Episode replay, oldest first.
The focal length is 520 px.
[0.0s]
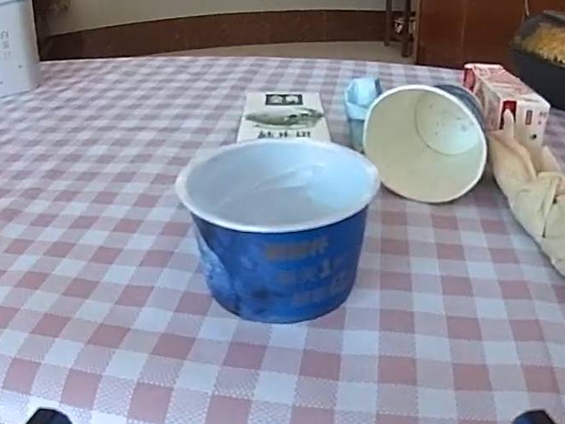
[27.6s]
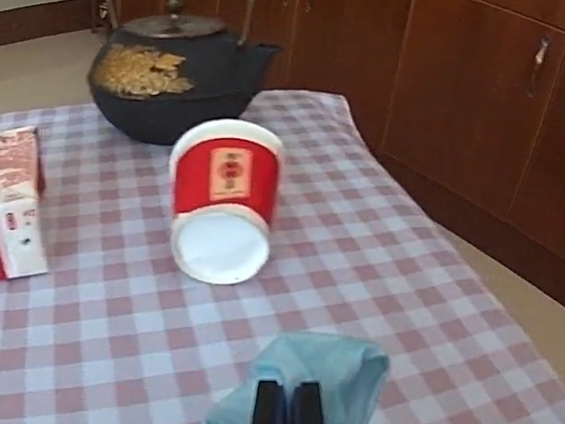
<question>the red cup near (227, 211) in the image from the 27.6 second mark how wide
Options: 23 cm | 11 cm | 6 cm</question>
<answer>6 cm</answer>
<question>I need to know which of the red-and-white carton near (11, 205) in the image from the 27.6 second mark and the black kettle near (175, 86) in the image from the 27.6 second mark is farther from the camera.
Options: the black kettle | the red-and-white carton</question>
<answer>the black kettle</answer>
